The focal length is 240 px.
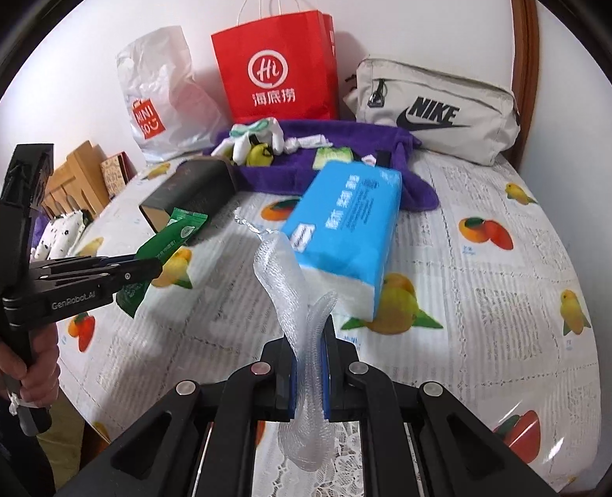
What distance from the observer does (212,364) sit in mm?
175

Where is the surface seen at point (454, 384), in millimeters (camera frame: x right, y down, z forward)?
(115, 104, 138)

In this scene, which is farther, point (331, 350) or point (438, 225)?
point (438, 225)

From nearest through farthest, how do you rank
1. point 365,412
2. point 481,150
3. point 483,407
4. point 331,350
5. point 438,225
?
point 365,412
point 331,350
point 483,407
point 438,225
point 481,150

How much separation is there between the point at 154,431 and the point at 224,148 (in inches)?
14.85

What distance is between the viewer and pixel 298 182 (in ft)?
0.99

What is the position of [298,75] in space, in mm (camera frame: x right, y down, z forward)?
(-15, -334, 377)

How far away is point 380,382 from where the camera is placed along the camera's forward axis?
66 mm

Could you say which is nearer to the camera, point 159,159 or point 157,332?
point 157,332

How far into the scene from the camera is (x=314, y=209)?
0.20m

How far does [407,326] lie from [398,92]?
404mm

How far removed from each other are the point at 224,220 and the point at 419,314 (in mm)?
255

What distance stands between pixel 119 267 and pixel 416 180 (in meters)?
0.32

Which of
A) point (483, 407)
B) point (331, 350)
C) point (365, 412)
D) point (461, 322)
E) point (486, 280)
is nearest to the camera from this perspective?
point (365, 412)

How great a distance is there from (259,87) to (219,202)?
0.948 feet

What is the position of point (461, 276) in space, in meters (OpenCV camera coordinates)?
(0.156, 0.027, 0.205)

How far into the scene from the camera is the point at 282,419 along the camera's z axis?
0.201 feet

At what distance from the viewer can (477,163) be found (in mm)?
358

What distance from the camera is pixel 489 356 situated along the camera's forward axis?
14.5 cm

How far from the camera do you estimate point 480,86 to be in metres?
0.29

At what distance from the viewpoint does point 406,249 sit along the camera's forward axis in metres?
0.24

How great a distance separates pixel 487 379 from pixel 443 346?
53 mm
